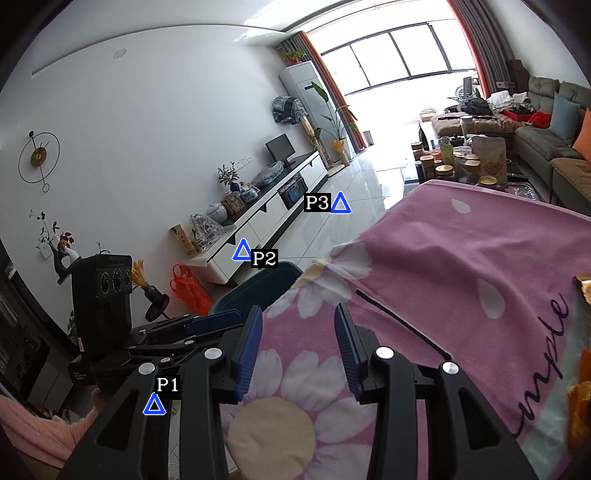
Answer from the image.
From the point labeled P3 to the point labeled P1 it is 2.24 m.
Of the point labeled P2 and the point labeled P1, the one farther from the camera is the point labeled P2.
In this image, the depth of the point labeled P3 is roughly 2.16 m.
